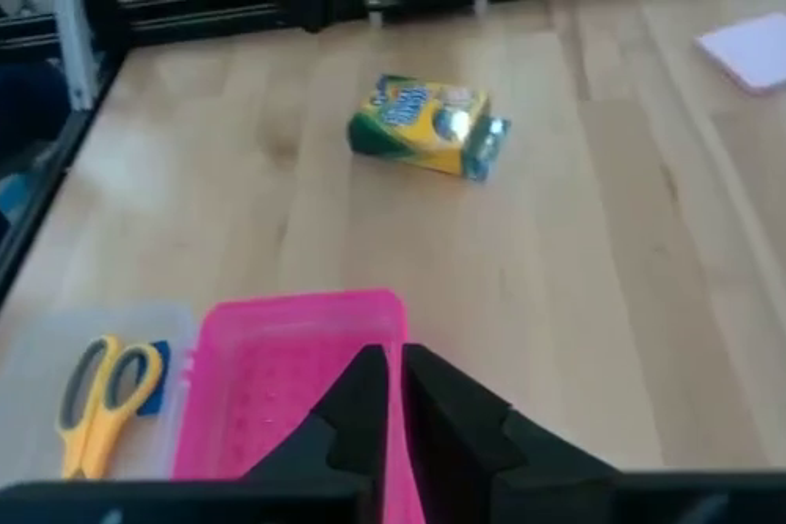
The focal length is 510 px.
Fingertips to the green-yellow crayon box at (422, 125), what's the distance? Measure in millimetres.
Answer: 326 millimetres
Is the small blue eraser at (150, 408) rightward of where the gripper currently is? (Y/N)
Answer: N
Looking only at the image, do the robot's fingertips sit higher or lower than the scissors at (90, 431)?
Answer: higher
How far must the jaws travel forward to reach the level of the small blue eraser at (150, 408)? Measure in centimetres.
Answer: 18.9 centimetres
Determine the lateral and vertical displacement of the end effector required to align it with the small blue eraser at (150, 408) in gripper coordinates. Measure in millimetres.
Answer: left by 142 millimetres; down by 141 millimetres
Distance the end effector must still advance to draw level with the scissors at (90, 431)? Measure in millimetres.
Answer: 173 millimetres
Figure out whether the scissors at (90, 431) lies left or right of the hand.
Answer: left
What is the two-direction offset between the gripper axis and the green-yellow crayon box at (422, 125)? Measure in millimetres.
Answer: right by 48 millimetres; up by 30 millimetres
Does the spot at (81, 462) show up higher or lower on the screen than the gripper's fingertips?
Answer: lower
